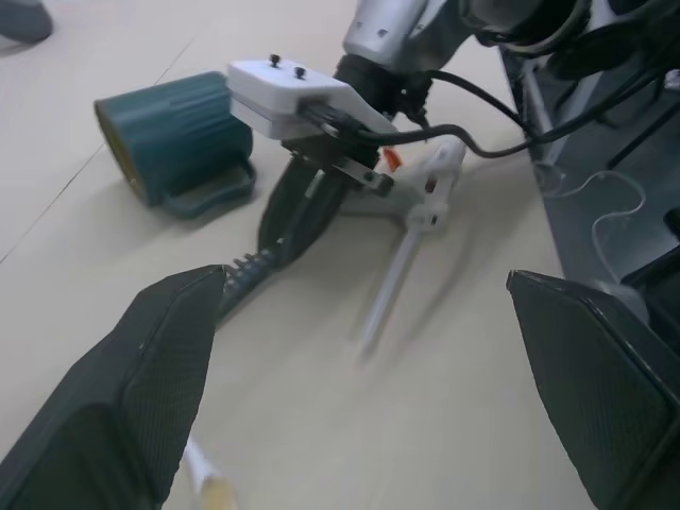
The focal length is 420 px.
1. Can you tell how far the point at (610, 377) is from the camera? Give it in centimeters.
roughly 6.6cm
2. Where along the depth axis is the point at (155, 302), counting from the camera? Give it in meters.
roughly 0.073m
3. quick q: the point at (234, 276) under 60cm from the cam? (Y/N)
Y
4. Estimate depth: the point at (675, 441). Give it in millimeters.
roughly 56mm
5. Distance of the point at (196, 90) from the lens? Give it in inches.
roughly 12.3in
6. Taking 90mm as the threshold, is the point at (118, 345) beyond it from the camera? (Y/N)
N
